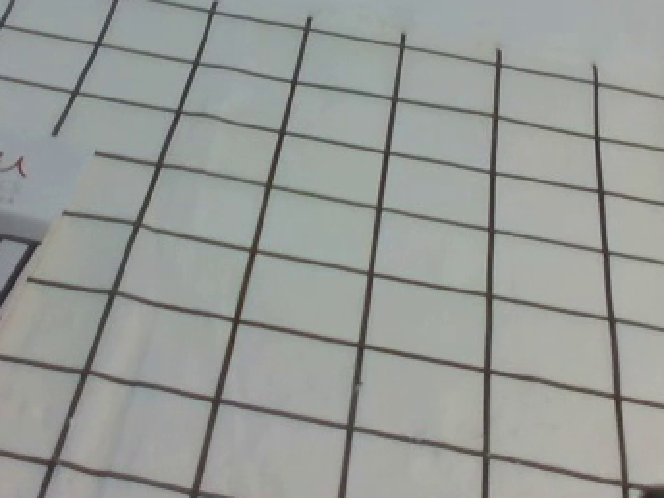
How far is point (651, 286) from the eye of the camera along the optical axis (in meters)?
0.495

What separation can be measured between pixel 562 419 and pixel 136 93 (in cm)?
23.9

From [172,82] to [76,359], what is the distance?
6.87 inches

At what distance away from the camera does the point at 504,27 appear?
1.952 ft

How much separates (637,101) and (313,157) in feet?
0.572

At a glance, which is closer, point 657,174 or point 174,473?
point 174,473

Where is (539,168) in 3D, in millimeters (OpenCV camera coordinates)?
(94, -36, 540)

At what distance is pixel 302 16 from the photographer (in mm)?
595

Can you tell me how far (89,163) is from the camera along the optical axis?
0.493 m

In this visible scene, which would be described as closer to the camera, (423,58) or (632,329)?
(632,329)

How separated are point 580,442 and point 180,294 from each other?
0.157 meters

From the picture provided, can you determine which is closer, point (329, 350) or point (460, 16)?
point (329, 350)

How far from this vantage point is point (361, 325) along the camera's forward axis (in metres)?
0.453

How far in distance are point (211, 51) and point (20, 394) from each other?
0.226 meters

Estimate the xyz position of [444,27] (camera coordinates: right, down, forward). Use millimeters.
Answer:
(57, -111, 597)

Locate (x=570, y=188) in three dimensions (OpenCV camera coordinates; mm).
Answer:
(106, -27, 534)

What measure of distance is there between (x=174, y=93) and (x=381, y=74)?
0.103 m

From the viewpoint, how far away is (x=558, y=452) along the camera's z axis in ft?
1.393

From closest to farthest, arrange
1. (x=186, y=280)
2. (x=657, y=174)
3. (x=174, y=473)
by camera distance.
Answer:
(x=174, y=473) < (x=186, y=280) < (x=657, y=174)

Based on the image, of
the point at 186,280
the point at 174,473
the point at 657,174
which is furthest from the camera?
the point at 657,174

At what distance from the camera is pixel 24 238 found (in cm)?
45.3

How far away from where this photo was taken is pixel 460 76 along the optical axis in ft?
1.906

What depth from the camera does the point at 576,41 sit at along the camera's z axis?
0.597m
